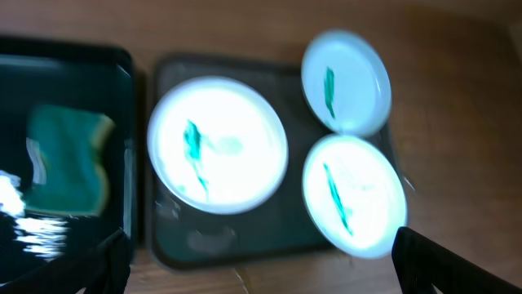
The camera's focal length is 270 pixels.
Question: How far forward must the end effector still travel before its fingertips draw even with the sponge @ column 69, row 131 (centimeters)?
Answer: Approx. 19.2 cm

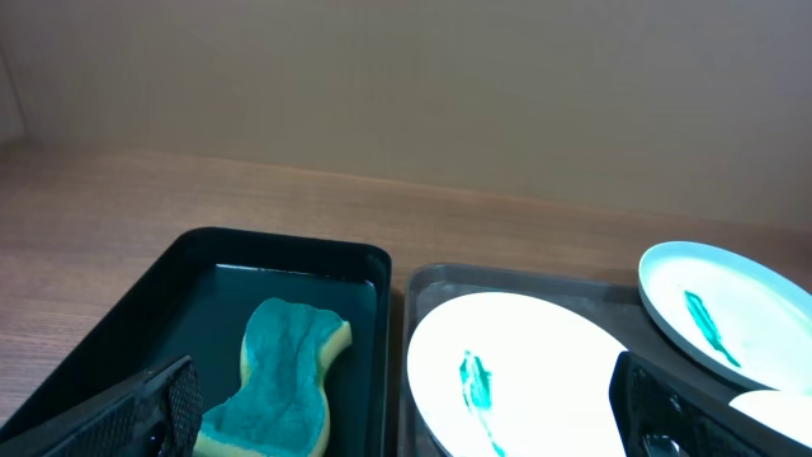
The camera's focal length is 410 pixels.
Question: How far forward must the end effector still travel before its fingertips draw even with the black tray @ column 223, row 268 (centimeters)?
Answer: Approx. 25.3 cm

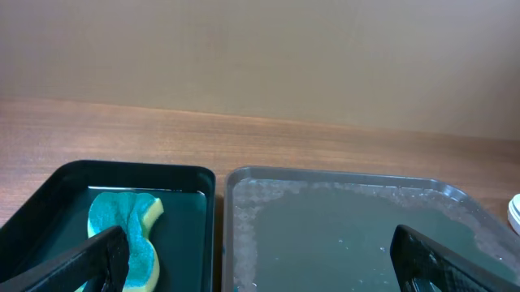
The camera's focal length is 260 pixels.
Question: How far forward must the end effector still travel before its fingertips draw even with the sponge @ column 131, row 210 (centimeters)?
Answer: Approx. 14.8 cm

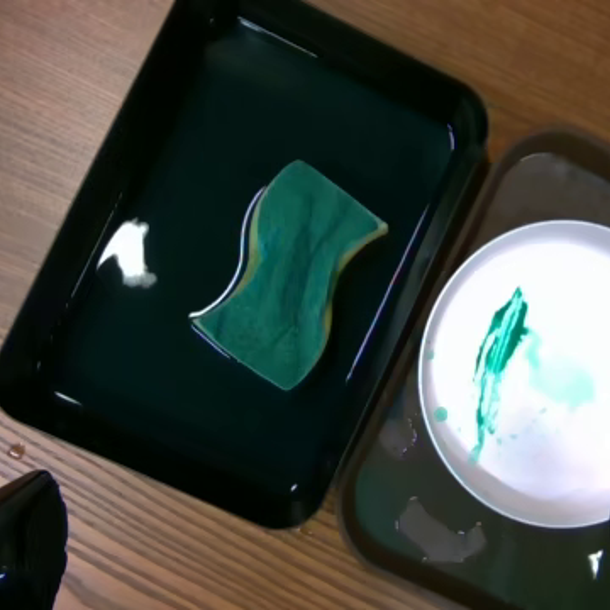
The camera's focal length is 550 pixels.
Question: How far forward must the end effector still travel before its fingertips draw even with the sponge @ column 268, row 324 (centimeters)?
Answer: Approx. 19.6 cm

